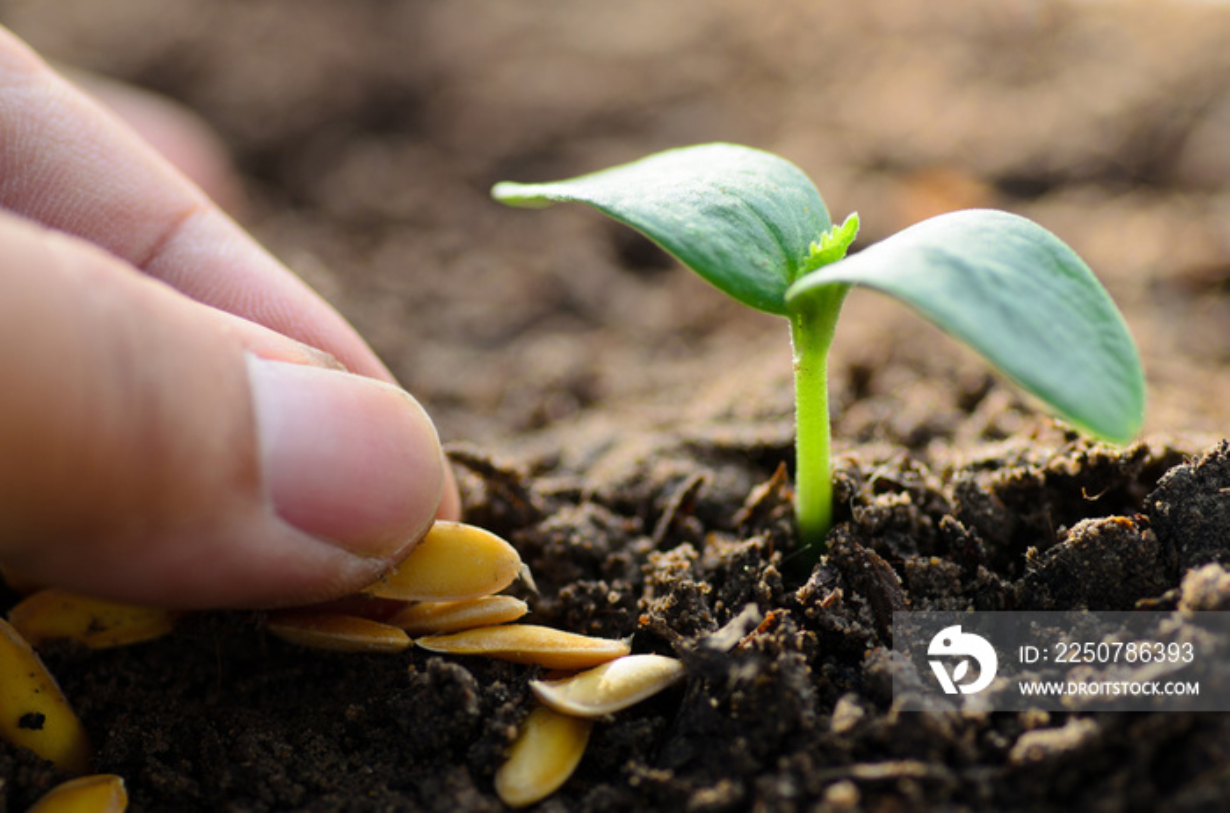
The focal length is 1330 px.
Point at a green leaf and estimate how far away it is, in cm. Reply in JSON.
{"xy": [1011, 309], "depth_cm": 6.0}
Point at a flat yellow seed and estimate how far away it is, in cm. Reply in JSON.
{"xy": [529, 647], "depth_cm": 7.1}
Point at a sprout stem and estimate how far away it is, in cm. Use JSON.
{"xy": [812, 415], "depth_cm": 7.3}
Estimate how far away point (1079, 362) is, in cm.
6.0
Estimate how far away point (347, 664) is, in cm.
7.5
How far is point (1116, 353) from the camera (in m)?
0.062
